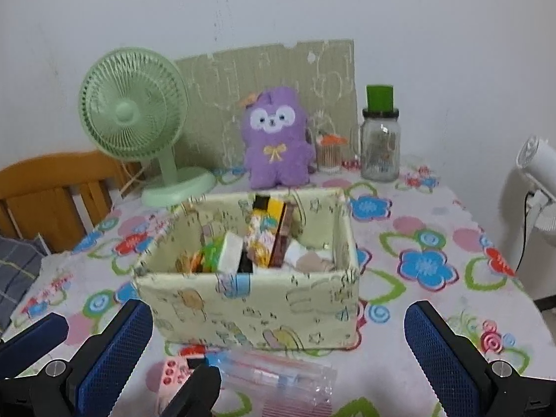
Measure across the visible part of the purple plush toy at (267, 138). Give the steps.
Physical span ≈ 13.0 cm
Edges: (243, 140), (308, 135)
Span in the image = √((308 − 243)² + (140 − 135)²) = 65 px
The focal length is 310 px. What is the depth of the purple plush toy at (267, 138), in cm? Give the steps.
Depth = focal length × physical span / span in the image = 310 × 13.0 / 65 = 62.0 cm
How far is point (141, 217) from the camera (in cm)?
56.2
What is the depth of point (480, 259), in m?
0.341
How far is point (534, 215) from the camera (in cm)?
55.1
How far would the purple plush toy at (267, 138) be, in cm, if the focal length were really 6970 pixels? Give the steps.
Depth = focal length × physical span / span in the image = 6970 × 13.0 / 65 = 1394.0 cm
